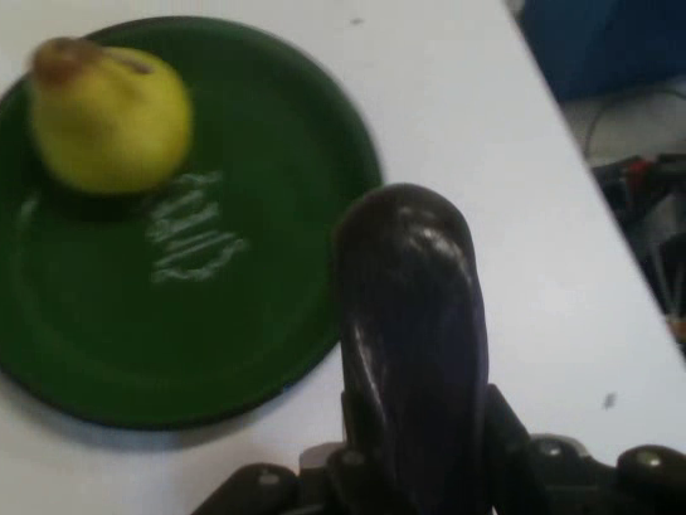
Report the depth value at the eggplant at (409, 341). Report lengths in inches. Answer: The camera is 6.3 inches from the eggplant at (409, 341).
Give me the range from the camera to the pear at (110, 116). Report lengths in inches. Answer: 14.3 inches.
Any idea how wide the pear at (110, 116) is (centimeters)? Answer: My estimate is 8.0 centimeters.
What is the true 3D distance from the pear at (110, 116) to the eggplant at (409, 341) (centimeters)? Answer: Roughly 25.1 centimeters.
